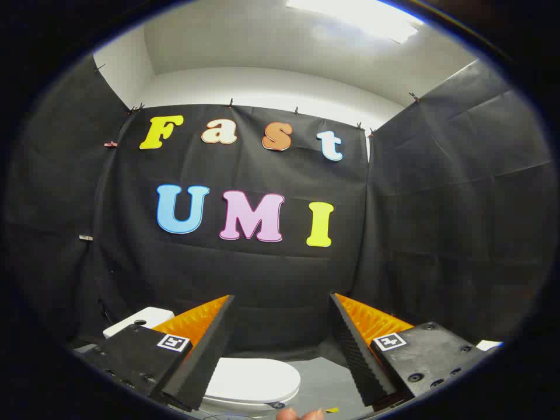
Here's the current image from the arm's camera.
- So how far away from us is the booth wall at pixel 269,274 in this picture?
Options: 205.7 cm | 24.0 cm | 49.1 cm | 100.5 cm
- 100.5 cm
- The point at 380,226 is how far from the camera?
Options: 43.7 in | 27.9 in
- 43.7 in
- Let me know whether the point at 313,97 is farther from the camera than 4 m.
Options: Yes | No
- No
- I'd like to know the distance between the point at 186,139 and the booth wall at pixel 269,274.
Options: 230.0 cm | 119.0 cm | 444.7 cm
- 119.0 cm
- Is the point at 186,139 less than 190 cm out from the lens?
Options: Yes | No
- Yes
